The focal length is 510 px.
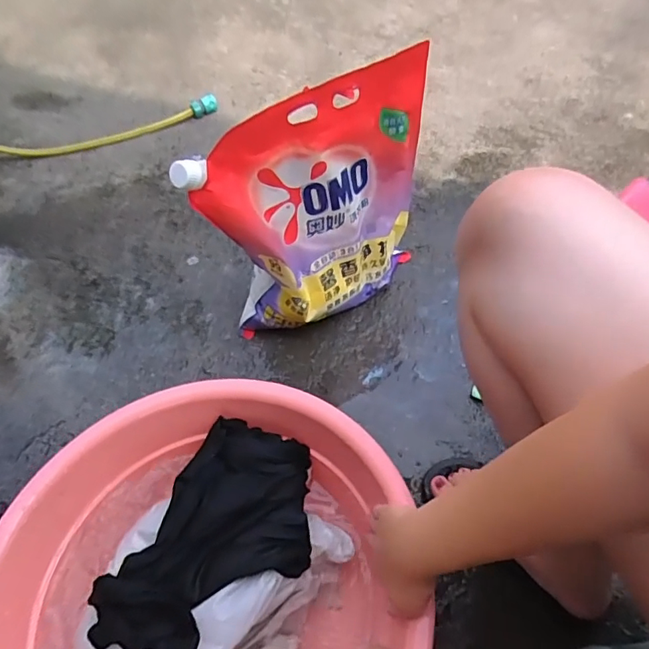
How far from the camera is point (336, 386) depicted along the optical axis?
2.564 ft

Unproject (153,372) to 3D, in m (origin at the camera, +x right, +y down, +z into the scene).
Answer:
(-0.262, 0.074, 0.793)

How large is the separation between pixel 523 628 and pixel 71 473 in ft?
1.806

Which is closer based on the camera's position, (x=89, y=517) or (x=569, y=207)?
(x=569, y=207)

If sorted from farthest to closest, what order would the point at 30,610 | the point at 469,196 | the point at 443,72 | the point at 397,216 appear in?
the point at 443,72
the point at 469,196
the point at 397,216
the point at 30,610

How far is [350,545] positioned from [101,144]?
882mm

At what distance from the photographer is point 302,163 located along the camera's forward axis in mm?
618

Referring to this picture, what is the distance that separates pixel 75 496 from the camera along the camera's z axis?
1.948 feet

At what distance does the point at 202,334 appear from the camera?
833 millimetres

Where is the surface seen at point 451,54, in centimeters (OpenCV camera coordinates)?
(30.9, -65.5, 120.9)

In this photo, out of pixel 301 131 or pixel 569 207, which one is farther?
pixel 301 131

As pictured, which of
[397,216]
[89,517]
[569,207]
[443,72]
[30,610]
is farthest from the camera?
[443,72]

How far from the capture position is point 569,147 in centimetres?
103.1

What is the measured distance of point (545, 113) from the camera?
1.088 meters

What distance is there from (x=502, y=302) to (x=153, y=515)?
0.473 metres

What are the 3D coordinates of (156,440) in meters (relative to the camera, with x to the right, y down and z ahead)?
(-0.203, 0.140, 0.628)

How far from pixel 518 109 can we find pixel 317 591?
102.0 cm

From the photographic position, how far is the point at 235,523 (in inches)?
21.98

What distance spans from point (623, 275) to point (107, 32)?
1297 mm

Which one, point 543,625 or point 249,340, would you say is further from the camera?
point 249,340

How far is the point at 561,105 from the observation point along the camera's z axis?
1.095 m

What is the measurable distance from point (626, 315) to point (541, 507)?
151mm

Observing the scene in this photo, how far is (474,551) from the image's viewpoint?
0.377 m
